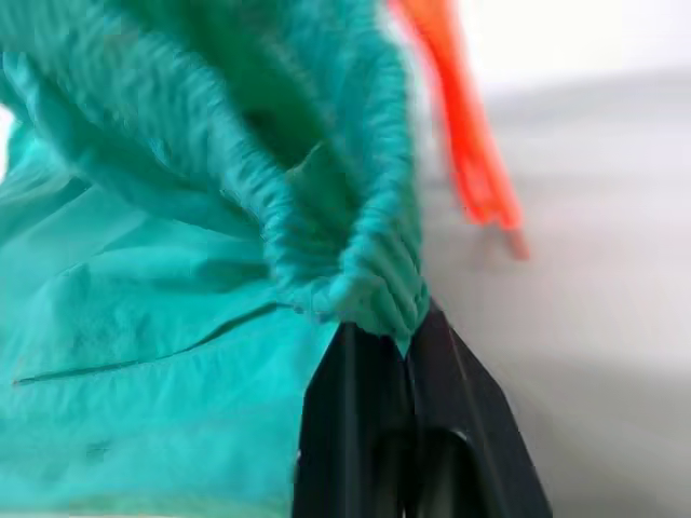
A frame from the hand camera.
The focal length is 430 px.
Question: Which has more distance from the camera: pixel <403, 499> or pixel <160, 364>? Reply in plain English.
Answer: Of pixel <160, 364> and pixel <403, 499>, the one with the larger depth is pixel <160, 364>.

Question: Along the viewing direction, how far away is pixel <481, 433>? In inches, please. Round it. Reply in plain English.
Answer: The camera is separated from pixel <481, 433> by 2 in.

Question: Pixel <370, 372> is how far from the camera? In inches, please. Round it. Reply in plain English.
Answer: Seen from the camera, pixel <370, 372> lies at a depth of 3 in.

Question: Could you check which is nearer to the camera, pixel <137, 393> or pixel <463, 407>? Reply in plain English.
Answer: Between pixel <137, 393> and pixel <463, 407>, the one more in the foreground is pixel <463, 407>.

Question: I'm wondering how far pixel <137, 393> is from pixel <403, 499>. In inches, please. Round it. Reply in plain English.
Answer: Taking depth into account, pixel <403, 499> and pixel <137, 393> are 4 in apart.

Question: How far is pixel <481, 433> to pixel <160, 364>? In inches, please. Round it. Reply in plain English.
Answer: Taking depth into account, pixel <481, 433> and pixel <160, 364> are 4 in apart.

